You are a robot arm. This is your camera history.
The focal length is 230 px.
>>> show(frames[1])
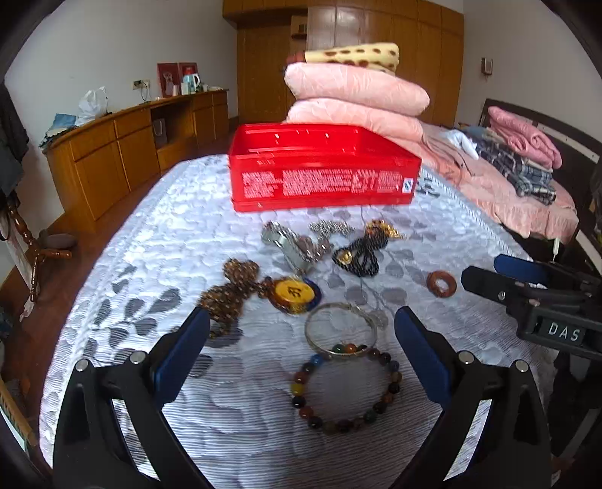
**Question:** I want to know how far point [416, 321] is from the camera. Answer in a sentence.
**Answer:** I'd say 88mm.

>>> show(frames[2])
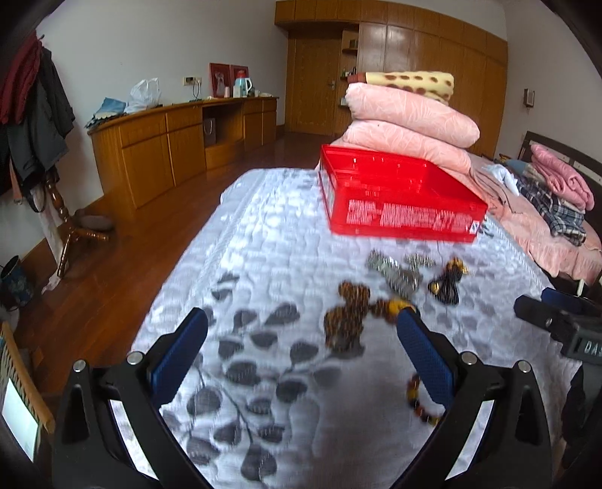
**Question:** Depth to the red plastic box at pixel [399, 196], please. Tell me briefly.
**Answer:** Approximately 253mm.

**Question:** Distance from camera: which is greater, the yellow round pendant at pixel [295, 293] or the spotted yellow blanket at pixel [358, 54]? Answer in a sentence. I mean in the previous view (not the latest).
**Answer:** The spotted yellow blanket sits farther back.

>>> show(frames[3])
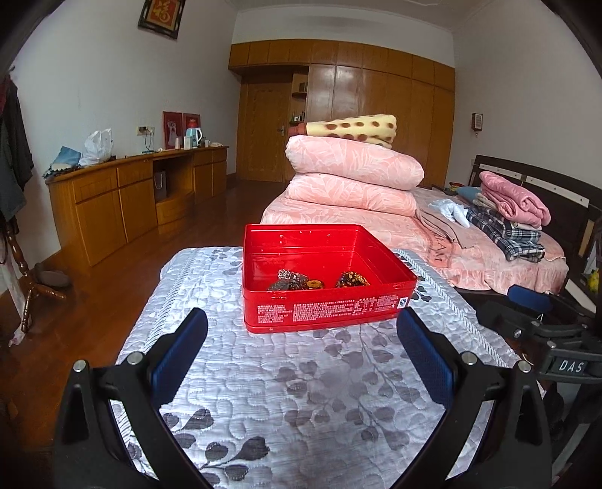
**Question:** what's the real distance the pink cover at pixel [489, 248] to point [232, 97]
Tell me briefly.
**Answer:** Somewhere around 4135mm.

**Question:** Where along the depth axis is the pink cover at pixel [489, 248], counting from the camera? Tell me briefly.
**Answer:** Roughly 822mm from the viewpoint.

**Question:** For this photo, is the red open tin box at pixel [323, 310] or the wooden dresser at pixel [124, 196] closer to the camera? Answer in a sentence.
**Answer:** The red open tin box is closest.

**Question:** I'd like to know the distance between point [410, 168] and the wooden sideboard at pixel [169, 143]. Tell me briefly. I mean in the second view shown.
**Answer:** Just about 1515mm.

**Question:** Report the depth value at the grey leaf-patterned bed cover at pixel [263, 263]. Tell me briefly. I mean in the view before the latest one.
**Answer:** 237mm or so.

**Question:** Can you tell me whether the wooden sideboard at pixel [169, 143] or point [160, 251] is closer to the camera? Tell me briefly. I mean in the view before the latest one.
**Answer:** Point [160, 251].

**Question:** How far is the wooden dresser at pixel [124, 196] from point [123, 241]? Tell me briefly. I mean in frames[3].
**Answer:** approx 318mm

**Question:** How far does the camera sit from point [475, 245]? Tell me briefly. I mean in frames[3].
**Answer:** Roughly 832mm.

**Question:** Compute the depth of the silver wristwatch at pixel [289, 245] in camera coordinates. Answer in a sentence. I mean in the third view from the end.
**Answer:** The camera is 201mm from the silver wristwatch at pixel [289, 245].

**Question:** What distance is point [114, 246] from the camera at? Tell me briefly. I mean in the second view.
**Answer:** Looks like 1009mm.

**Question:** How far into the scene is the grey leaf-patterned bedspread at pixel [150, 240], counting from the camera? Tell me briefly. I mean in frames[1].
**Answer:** Estimated at 217mm.

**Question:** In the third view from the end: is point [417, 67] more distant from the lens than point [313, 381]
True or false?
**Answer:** True.

